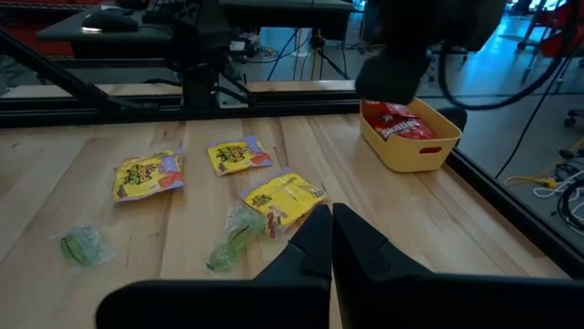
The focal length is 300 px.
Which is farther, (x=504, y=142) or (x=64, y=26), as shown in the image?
(x=504, y=142)

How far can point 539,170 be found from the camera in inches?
79.13

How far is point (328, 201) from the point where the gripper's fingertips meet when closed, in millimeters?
252

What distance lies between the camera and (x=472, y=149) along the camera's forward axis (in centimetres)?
218.9

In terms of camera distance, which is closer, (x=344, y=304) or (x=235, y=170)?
(x=344, y=304)

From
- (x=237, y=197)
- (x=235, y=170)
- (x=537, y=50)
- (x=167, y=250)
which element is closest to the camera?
(x=167, y=250)

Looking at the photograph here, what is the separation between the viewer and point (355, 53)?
4.214m

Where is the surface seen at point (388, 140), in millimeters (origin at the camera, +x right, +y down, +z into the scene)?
(125, -35, 401)

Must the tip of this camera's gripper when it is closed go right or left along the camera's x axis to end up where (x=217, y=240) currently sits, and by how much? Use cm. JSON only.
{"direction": "left", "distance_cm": 8.9}

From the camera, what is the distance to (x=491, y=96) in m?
3.136

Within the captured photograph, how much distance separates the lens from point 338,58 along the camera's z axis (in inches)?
155.89

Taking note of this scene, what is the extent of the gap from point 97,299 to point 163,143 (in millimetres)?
247

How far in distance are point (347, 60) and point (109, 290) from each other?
4029 mm

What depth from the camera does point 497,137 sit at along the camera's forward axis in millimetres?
2384

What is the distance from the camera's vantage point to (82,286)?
250 mm

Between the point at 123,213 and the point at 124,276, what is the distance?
0.282 feet

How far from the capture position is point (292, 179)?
0.381m

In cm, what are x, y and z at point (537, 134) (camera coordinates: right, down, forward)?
(201.6, -26.1, 245.5)

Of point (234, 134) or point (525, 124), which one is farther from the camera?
point (525, 124)

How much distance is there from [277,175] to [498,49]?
5701mm

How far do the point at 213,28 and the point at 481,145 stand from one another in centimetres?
238.6

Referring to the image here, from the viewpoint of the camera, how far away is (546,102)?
10.062ft

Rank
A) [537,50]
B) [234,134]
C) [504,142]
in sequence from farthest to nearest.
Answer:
[537,50], [504,142], [234,134]

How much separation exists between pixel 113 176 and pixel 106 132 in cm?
13.0

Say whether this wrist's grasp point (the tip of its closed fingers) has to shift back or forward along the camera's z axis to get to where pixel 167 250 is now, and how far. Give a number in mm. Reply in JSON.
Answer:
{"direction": "forward", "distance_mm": 176}

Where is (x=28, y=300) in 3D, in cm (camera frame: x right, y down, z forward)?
(-21.5, 10.8, 23.7)

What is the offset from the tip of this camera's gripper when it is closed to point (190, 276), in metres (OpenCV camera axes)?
(-0.104, 0.080, 0.155)
